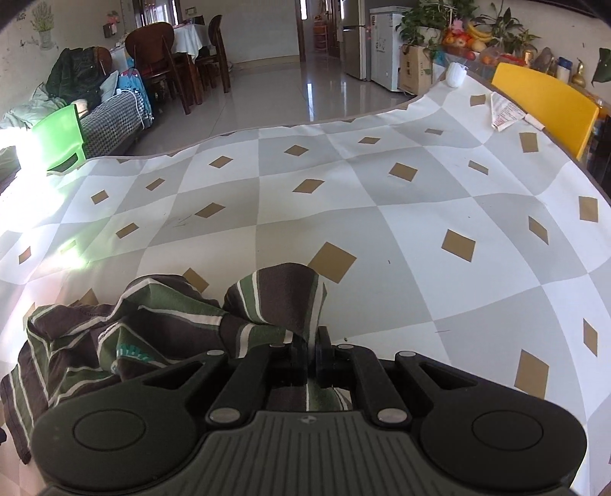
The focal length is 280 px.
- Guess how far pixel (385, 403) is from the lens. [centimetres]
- 6.1 cm
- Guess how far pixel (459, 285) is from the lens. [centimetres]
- 28.5 cm
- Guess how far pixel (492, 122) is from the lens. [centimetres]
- 47.8 cm
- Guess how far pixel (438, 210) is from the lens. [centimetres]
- 37.6 cm
